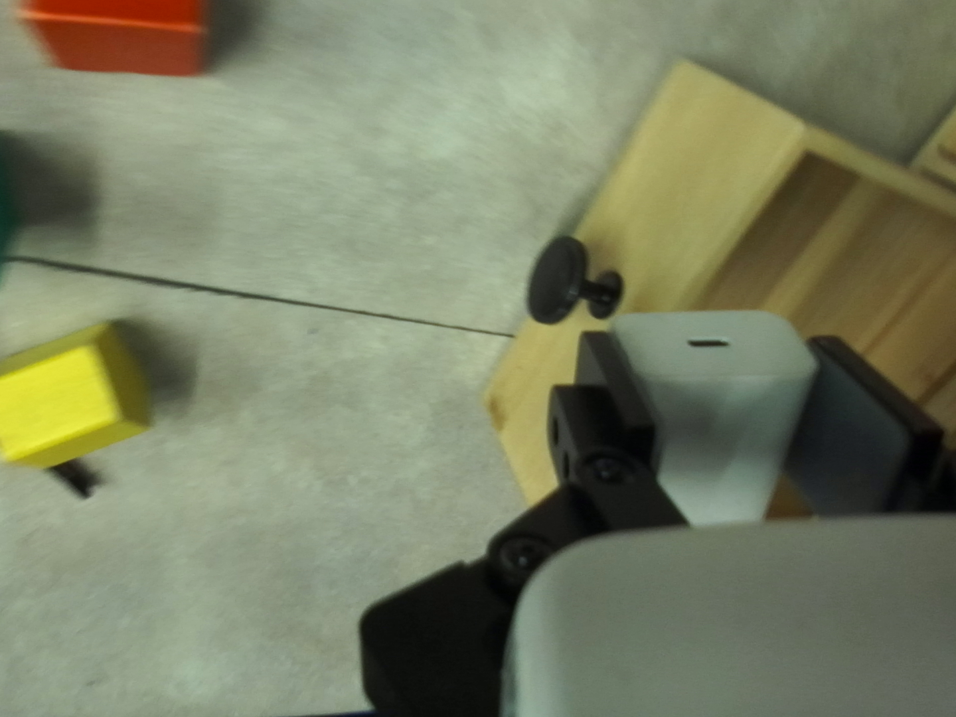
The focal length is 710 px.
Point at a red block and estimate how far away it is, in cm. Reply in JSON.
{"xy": [104, 36], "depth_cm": 17.4}
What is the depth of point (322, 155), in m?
0.24
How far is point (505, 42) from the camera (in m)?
0.23
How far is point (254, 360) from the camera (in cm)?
27.9
